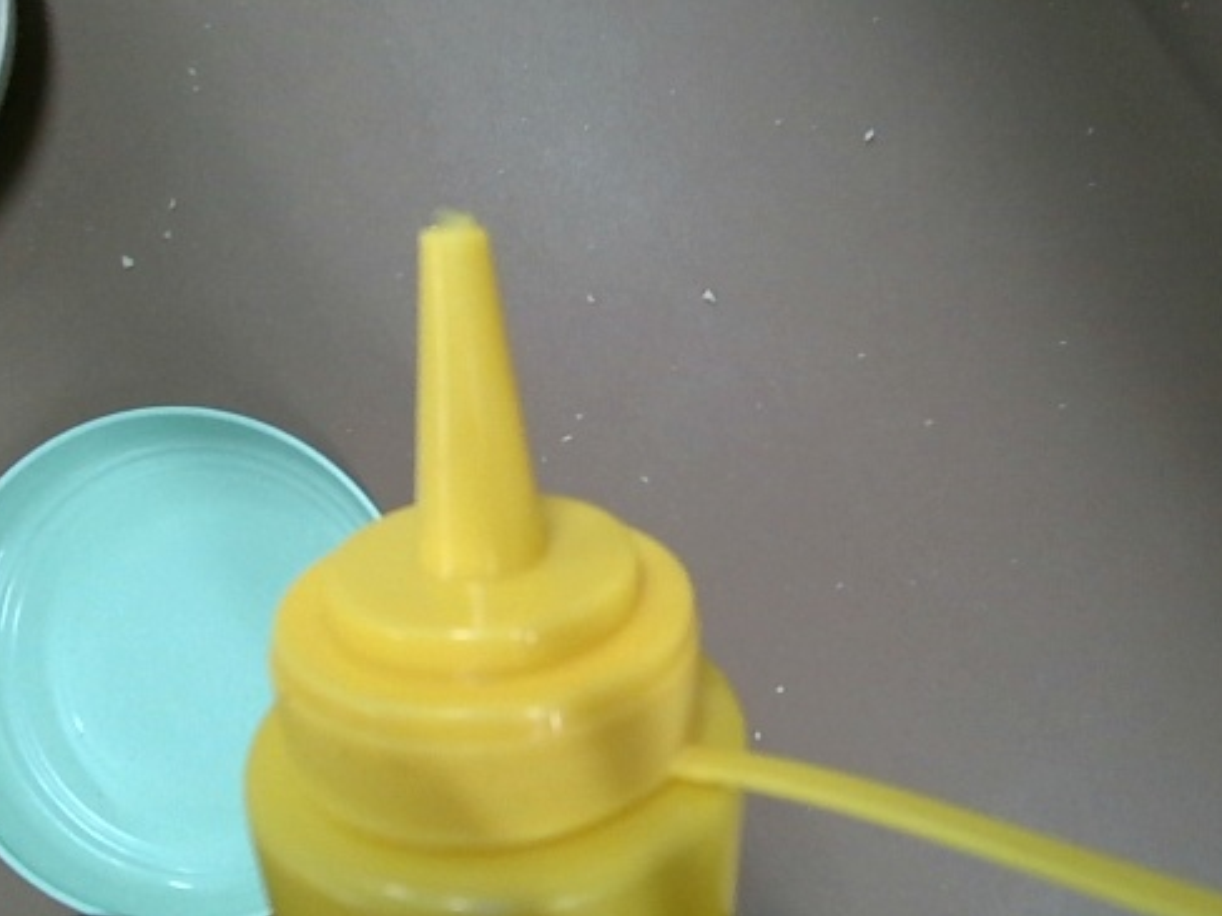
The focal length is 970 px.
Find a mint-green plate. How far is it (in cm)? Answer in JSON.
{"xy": [96, 693], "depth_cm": 38.6}
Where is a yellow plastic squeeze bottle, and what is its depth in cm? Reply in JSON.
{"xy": [503, 892], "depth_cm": 8.1}
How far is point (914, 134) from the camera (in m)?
0.375
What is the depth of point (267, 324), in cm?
38.7
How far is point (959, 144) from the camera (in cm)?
37.4
